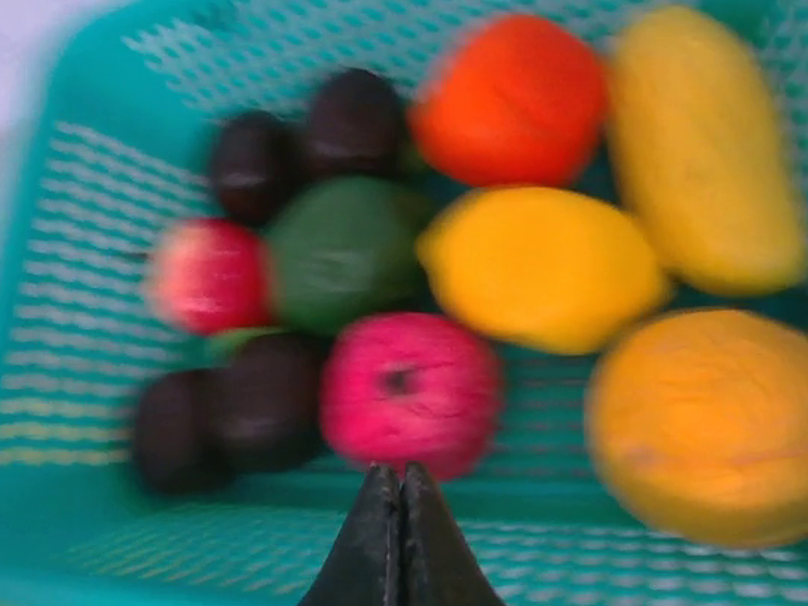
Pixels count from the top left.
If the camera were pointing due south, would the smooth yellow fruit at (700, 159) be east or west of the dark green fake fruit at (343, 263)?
West.
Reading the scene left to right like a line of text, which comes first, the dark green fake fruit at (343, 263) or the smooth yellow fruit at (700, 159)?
The dark green fake fruit.
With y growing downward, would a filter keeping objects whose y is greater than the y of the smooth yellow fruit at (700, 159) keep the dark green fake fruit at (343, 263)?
Yes.
